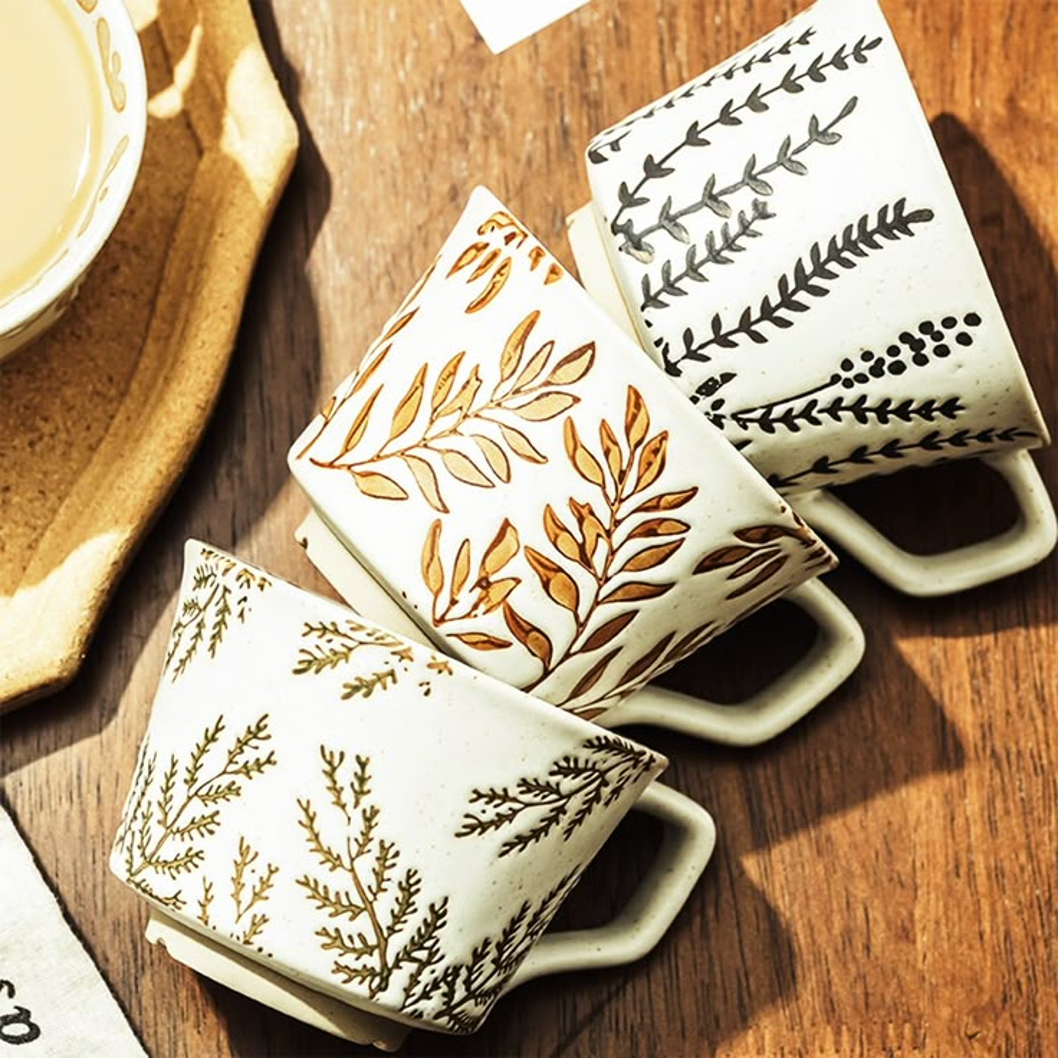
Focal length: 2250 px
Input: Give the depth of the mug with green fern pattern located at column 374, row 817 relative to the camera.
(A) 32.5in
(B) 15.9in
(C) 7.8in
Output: B
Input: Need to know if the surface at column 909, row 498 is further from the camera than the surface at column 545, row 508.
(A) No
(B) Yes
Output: B
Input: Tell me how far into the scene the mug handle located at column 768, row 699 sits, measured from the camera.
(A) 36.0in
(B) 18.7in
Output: B
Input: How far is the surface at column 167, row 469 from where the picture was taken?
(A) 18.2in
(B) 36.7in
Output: A
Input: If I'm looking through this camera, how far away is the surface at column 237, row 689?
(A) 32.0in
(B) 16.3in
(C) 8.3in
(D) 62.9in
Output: B
